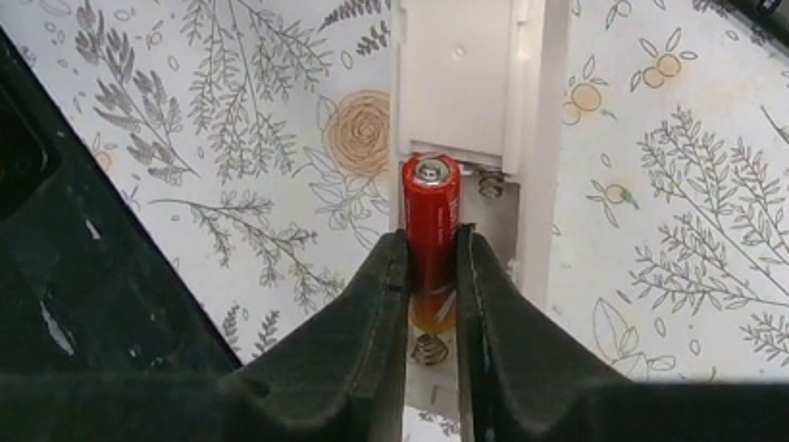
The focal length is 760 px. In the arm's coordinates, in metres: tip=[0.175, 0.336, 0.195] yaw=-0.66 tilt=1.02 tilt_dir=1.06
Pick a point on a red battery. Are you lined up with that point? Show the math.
Red battery: at (433, 173)
Where the gripper would land if lowered straight down: (434, 249)
Error right in the picture ≈ 0.002 m
Error up in the picture ≈ 0.013 m
Picture right, in the arm's axes = (cos(yaw), sin(yaw)) = (cos(-0.66), sin(-0.66)) = (0.790, -0.613)
Picture up, in the arm's axes = (-sin(yaw), cos(yaw)) = (0.613, 0.790)
Move = error right × picture right + error up × picture up = 0.002 × (0.790, -0.613) + 0.013 × (0.613, 0.790) = (0.010, 0.009) m
Target = tip + move = (0.175, 0.336) + (0.010, 0.009) = (0.185, 0.345) m
Length of the move = √(0.010² + 0.009²) = 0.013 m
Lined up (within 0.02 m)? 0.013 < 0.02, so yes
